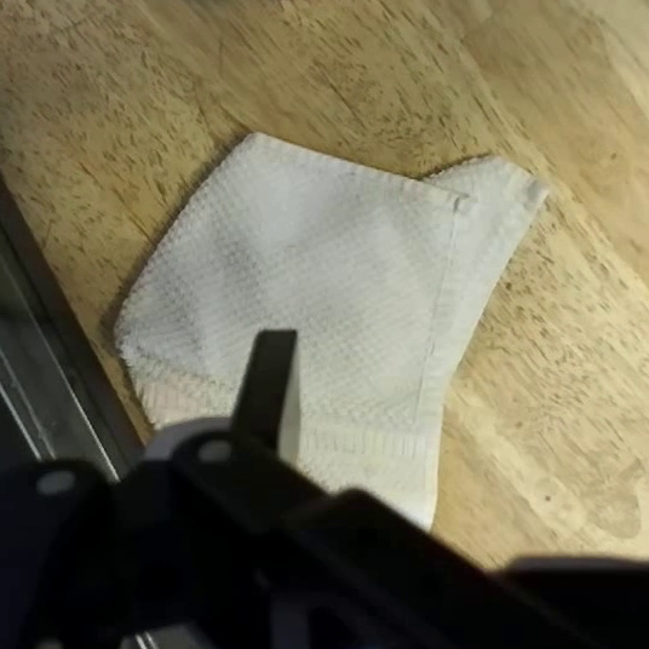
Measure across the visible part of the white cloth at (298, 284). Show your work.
Actual span: about 17.0 cm
Opposite edges: (164, 237), (466, 343)
Span in the image = sqrt((466 - 164)^2 + (343 - 237)^2) = 320 px
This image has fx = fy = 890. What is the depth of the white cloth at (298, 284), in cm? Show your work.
Distance from the camera = focal length * actual span / span in the image = 890 * 17.0 / 320 = 47.3 cm
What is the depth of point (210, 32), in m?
0.458
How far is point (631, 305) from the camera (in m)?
0.497
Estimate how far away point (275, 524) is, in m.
0.094
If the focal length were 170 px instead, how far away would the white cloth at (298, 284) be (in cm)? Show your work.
Distance from the camera = focal length * actual span / span in the image = 170 * 17.0 / 320 = 9.0 cm
